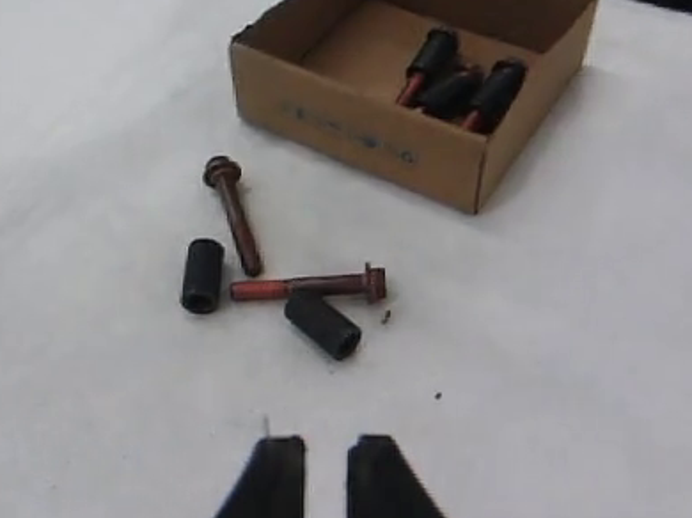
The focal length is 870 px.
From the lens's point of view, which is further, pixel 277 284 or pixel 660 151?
pixel 660 151

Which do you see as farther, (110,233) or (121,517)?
(110,233)

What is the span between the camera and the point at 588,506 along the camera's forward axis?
340 mm

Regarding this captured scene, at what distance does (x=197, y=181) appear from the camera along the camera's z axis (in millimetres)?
453

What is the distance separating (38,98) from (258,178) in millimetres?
148

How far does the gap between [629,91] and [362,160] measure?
0.17 metres

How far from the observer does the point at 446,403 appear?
368mm

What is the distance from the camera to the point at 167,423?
1.187 ft

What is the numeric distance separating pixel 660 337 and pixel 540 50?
0.687 ft

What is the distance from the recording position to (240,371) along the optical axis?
14.89 inches

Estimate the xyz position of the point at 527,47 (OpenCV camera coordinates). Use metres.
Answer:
(0.110, -0.128, 0.528)

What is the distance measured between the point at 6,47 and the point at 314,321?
0.965 feet

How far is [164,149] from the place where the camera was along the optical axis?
0.47 metres

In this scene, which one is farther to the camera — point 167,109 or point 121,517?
point 167,109

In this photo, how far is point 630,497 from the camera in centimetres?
34.3

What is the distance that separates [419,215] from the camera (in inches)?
17.23

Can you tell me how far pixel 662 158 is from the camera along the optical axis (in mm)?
464

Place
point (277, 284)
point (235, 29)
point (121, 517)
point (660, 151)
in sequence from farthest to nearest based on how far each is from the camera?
1. point (235, 29)
2. point (660, 151)
3. point (277, 284)
4. point (121, 517)

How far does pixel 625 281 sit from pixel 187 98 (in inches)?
10.26

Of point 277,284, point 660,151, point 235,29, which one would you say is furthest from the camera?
point 235,29

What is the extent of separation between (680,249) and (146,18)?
34.7 centimetres

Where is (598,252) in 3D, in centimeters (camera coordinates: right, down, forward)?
(12.2, -0.3, 42.2)

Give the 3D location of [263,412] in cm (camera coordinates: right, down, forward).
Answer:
(-3.5, 6.5, 36.5)
